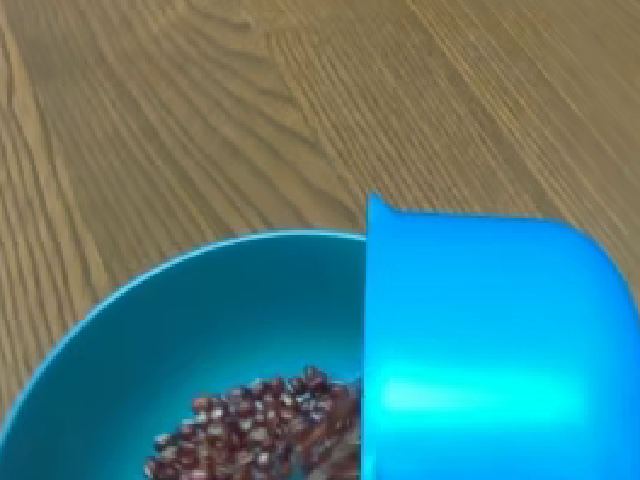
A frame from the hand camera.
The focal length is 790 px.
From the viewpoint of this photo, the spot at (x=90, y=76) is 17 inches away.
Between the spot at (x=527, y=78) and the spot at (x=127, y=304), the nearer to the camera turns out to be the spot at (x=127, y=304).
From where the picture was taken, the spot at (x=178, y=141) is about 16 inches away.
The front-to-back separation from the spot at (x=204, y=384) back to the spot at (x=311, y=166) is 5 inches.
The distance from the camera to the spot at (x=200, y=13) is 18 inches.
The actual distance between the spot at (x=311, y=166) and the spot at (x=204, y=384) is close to 6 inches.
